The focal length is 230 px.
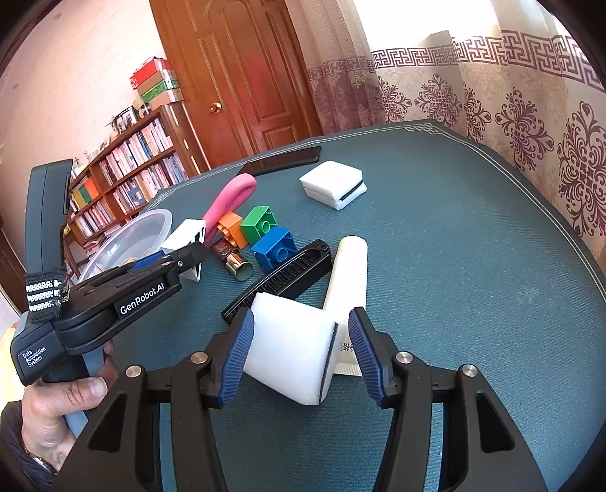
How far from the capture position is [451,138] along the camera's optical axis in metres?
0.326

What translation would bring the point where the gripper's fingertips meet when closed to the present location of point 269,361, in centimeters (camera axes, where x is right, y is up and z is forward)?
(-1.6, -1.9, -2.0)

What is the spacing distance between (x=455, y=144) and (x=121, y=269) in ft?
1.605

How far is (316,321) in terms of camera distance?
0.111 metres

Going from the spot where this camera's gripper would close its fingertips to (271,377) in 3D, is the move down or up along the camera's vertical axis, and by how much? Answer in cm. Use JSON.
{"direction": "down", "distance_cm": 2.7}

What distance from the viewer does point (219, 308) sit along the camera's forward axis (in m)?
0.189

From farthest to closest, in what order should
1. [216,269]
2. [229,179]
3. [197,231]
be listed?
[229,179] > [216,269] > [197,231]

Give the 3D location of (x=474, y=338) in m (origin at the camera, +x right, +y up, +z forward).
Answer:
(0.107, -0.052, 0.105)

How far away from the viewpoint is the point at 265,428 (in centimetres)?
10.6

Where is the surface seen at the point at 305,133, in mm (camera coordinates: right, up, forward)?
(38, 685, 1211)

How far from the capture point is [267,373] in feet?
0.349

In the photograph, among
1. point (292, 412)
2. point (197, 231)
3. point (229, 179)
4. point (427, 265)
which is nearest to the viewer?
point (292, 412)

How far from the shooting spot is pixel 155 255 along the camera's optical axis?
7.23 inches

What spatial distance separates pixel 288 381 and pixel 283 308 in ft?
0.128

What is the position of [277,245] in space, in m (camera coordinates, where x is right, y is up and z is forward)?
(-0.018, 0.006, 0.187)

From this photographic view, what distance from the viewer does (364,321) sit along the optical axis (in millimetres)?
99

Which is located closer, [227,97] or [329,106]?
[329,106]

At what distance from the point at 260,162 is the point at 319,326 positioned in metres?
0.396

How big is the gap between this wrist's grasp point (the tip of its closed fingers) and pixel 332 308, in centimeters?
2.2

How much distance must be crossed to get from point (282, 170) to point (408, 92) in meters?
0.366

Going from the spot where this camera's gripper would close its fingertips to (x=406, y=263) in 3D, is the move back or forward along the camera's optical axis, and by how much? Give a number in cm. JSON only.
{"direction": "forward", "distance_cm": 3.6}

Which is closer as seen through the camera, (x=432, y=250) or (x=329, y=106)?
(x=432, y=250)

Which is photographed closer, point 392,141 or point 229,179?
point 392,141

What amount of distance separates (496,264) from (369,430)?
149 mm

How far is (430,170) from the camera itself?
254 mm

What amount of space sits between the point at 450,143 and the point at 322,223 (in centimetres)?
29.8

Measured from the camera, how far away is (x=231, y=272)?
20.3cm
